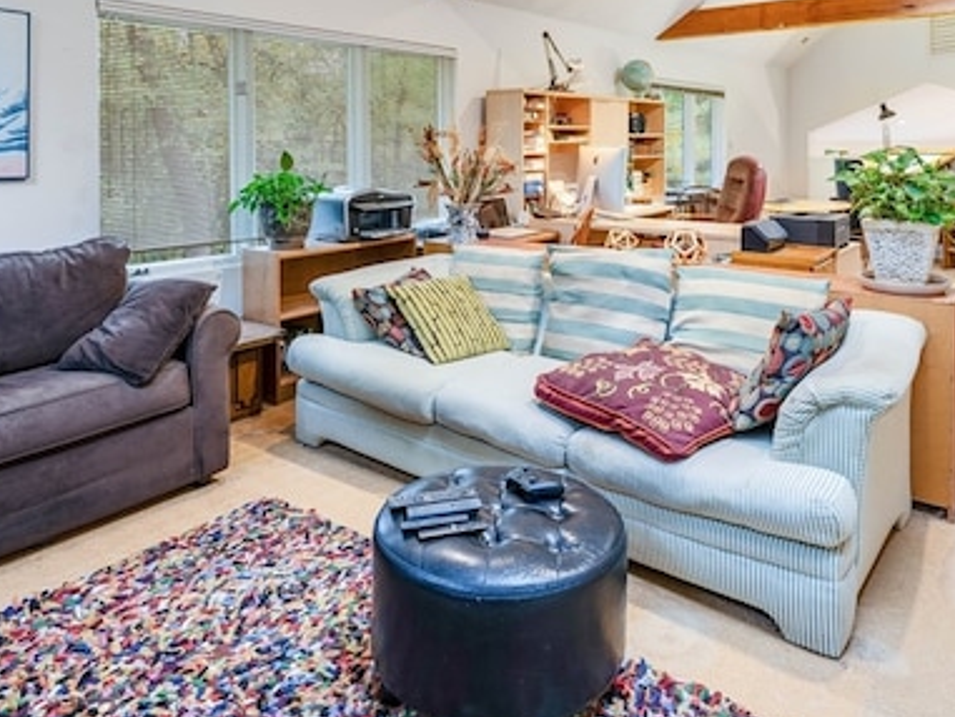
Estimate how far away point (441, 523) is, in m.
1.788
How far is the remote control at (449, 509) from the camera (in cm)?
183.2
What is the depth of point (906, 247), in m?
2.711
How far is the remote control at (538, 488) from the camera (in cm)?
194.2
